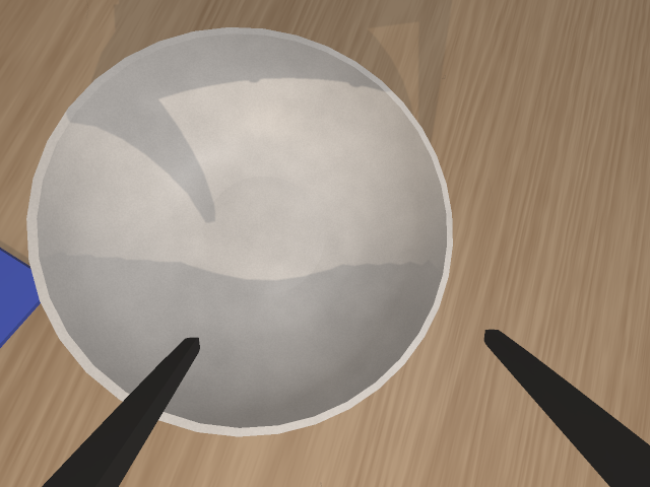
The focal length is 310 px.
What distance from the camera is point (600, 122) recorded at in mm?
242

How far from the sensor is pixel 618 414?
0.21m

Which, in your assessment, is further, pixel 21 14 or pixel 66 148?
pixel 21 14

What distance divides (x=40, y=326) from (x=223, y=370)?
0.303 feet

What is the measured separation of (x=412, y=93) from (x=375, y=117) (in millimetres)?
71

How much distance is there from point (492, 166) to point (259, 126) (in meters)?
0.16

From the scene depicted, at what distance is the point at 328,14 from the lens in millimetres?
202

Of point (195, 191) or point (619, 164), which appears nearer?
point (195, 191)

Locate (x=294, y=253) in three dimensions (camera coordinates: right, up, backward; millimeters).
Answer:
(-17, -5, -174)

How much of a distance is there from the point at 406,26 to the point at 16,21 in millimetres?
226

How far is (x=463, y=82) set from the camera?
0.22 metres

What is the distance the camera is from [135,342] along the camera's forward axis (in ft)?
0.42

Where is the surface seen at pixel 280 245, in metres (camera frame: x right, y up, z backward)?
(-0.025, -0.001, -0.173)

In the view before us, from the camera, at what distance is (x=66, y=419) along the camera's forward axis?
0.14 meters

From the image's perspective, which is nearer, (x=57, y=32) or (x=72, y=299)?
(x=72, y=299)

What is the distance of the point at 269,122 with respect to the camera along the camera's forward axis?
168mm

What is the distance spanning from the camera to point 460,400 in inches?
7.43

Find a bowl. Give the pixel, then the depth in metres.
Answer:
(241, 228), 0.169 metres
